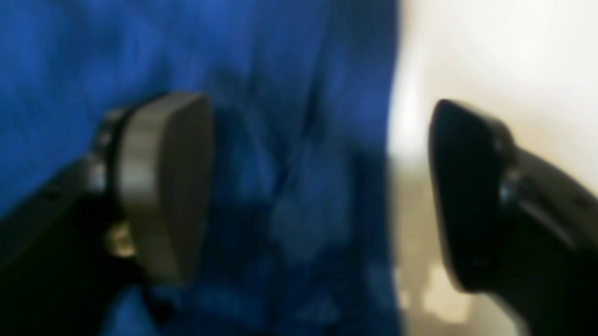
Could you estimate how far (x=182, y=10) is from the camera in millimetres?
118

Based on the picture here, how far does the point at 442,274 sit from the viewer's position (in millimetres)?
146

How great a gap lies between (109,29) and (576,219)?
118mm

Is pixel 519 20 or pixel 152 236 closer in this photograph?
pixel 152 236

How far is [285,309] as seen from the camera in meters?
0.126

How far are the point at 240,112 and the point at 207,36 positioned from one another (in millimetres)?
22

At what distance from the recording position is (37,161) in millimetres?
128

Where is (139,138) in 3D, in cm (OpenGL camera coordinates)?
(-2.9, 0.5, -8.2)

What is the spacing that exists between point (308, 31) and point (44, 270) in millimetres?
79

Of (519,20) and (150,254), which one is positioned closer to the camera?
(150,254)

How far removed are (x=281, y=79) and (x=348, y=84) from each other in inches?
0.69

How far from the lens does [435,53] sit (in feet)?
0.426

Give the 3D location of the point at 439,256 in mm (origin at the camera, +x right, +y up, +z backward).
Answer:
(46, -29, -142)

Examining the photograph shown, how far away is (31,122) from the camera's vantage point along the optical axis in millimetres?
126

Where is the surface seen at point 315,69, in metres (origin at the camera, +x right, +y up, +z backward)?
(0.004, 0.026, -0.115)

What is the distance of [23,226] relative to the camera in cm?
7.0

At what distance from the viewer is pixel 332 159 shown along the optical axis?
4.66 inches

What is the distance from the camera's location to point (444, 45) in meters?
0.129

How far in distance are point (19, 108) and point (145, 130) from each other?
0.065 m

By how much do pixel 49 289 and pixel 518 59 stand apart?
130 millimetres

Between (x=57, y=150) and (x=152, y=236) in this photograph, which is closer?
(x=152, y=236)
